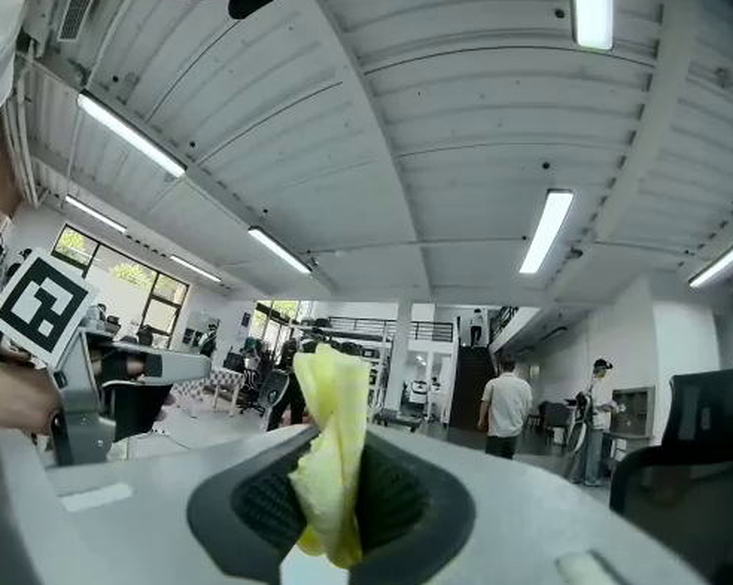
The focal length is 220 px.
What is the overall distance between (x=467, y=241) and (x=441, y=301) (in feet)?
5.287

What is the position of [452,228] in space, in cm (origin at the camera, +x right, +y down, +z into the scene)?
(97.8, -73.2, 249.7)

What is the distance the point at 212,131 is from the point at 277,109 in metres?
0.713

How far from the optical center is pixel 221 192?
218.6cm

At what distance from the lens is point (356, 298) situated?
14.501 ft

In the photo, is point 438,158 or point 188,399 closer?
point 438,158

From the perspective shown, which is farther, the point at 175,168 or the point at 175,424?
the point at 175,424

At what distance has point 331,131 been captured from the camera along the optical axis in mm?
1602

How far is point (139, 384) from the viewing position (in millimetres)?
118

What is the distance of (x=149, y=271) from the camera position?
3.880 meters

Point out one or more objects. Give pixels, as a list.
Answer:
- yellow cloth (331,445)

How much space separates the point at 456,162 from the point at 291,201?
5.778 feet

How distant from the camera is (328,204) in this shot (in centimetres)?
243.9

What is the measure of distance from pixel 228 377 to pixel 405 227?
10.887 ft

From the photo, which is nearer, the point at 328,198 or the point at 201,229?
the point at 328,198

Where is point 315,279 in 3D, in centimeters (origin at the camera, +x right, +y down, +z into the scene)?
(-92.5, -25.2, 399.2)

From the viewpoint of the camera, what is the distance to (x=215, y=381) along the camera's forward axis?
8.978ft

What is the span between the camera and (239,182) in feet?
7.073
